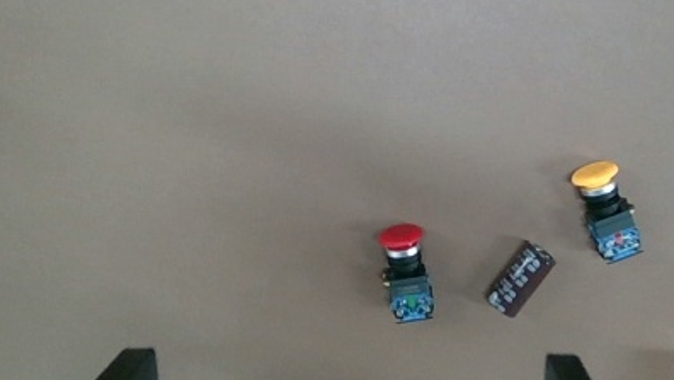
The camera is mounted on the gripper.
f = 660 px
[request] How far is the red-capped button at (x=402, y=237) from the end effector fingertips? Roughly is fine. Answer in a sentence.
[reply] The distance from the fingertips to the red-capped button at (x=402, y=237) is 15 in.
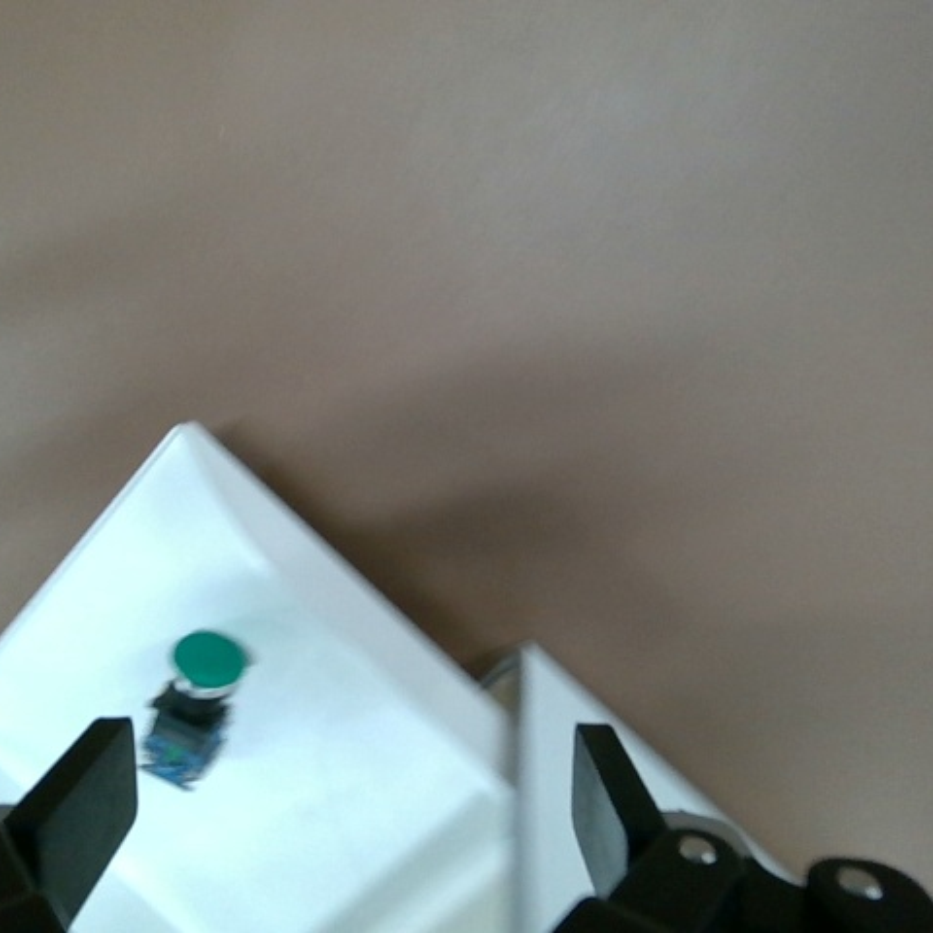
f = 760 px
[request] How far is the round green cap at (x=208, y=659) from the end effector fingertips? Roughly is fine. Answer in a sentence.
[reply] The distance from the fingertips to the round green cap at (x=208, y=659) is 10 in.
